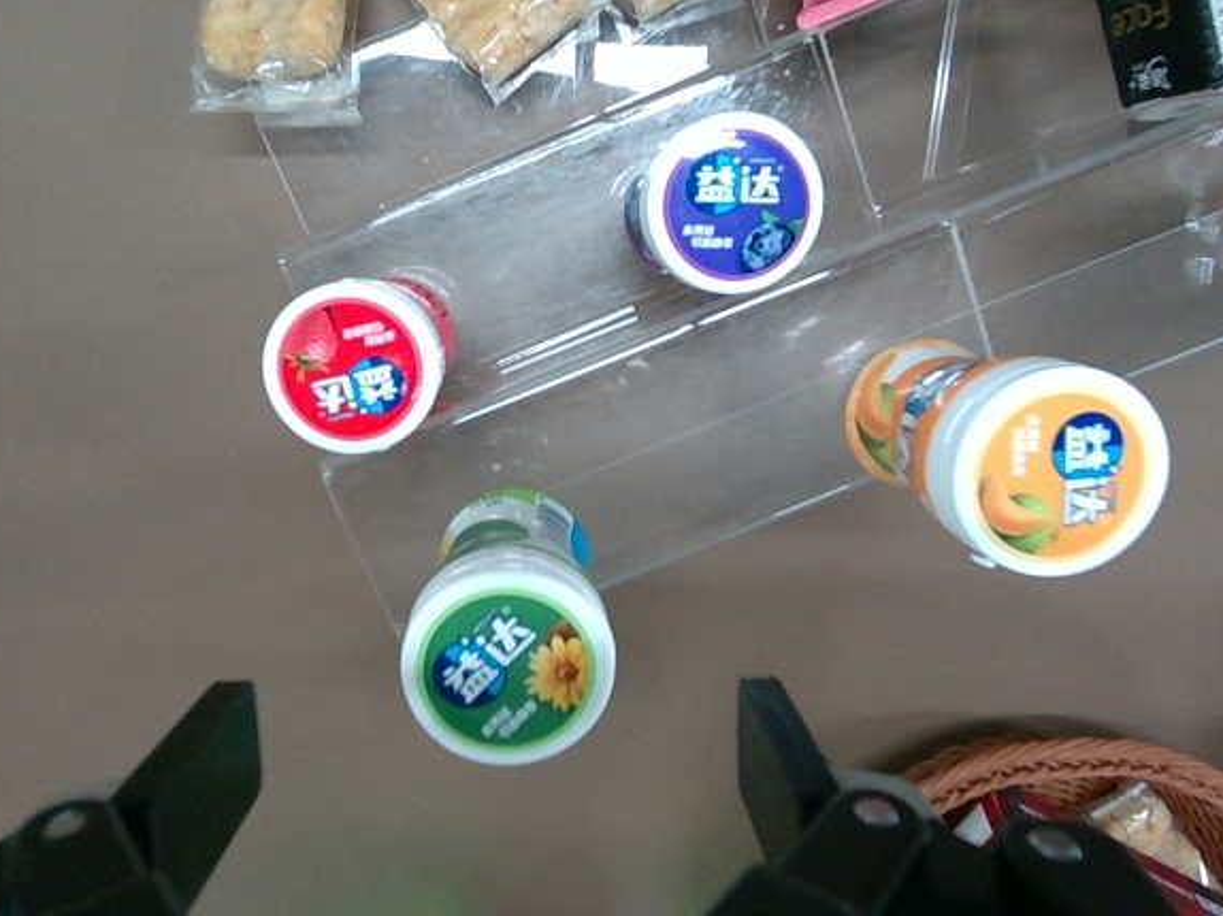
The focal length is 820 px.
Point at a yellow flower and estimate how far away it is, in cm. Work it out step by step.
Position in the image: (559, 665)
Opposite edges: (532, 666), (588, 678)
Span in the image = sqrt((588 - 532)^2 + (678 - 666)^2) = 57 px
Actual span ≈ 1.5 cm
Distance = focal length * actual span / span in the image = 820 * 1.5 / 57 = 21.6 cm
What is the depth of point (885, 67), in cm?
40.5
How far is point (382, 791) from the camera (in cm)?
46.7
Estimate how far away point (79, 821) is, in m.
0.10
